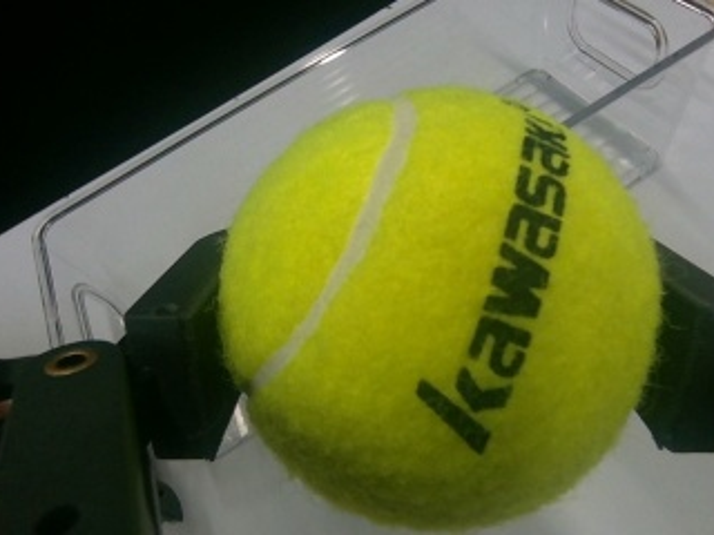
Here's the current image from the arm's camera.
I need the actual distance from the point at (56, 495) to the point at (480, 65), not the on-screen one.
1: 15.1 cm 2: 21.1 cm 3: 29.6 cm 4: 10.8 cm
3
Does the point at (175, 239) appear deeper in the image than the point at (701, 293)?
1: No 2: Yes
2
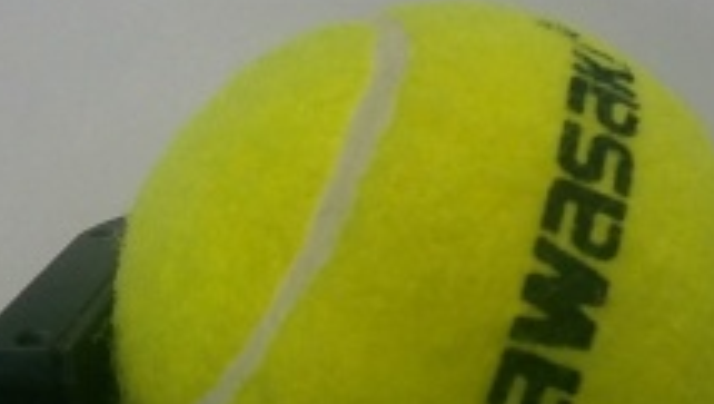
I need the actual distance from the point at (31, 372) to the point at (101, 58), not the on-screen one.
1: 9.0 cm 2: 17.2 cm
1
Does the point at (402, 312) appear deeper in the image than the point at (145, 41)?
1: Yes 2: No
2
